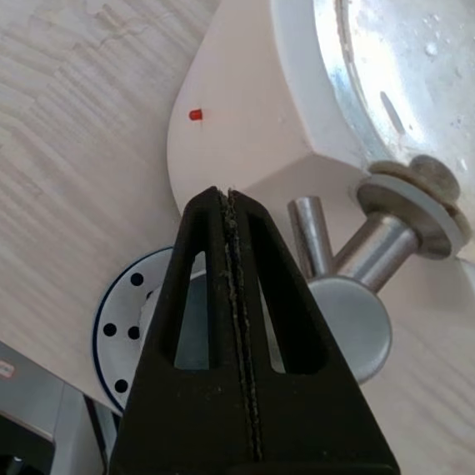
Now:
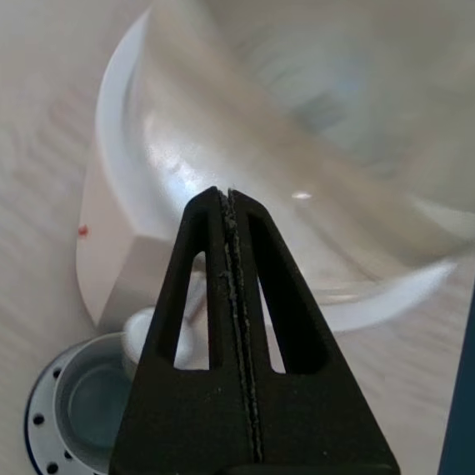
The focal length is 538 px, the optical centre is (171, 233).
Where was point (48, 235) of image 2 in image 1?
[136, 100]
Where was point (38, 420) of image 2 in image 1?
[109, 330]
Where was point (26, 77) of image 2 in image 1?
out of view
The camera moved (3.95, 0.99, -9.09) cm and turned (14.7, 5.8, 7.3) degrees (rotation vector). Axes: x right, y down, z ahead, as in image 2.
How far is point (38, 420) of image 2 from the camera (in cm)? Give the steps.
Match in image 1: (109, 330)
Lens distortion: small
Without the rotation = (109, 330) rotated by (-14.7, -5.8, -7.3) degrees = (69, 498)
Disparity in y = 498 - 420 = 78 px
Pixels from centre = 498 - 233 = 265 px
Depth = (focal length * move down - pixels from centre * move ahead) / disparity = (538 * 0.99 - 265 * (-9.09)) / 78 = (532.62 - (-2408.85)) / 78 = 2941.47 / 78 = 37.7 cm
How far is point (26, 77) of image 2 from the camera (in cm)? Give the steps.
Match in image 1: out of view, so can't triangulate
Estimated depth: about 53.8 cm
